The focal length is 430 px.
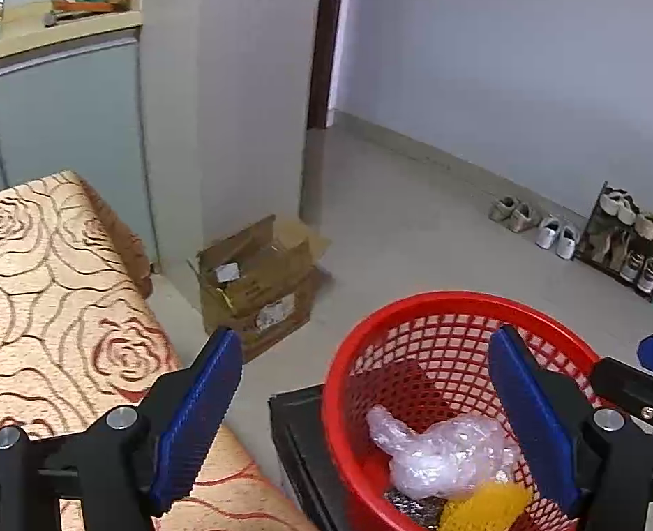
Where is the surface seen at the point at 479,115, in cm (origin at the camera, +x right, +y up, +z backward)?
(69.6, 68.0, -179.2)

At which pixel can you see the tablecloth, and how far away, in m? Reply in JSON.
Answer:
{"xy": [35, 265], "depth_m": 0.285}

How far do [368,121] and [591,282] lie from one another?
1.434 metres

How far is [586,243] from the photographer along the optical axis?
1.482 meters

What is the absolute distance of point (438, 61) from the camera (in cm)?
180.4

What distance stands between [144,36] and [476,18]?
143.0 centimetres

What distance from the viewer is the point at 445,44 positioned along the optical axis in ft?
5.690

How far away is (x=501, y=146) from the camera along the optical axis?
5.850ft

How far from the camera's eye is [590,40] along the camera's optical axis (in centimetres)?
128.3

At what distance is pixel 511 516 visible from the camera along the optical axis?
10.24 inches

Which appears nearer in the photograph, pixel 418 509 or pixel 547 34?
pixel 418 509

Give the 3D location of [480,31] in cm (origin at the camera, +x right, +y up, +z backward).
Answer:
(66.1, 101.6, -158.7)

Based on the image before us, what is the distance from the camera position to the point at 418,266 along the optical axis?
142.9cm

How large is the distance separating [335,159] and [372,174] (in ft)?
0.692

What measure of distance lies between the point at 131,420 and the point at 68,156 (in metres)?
1.008

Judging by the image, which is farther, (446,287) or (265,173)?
(446,287)

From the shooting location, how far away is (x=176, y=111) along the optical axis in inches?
33.10

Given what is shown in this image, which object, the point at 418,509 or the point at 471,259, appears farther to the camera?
the point at 471,259
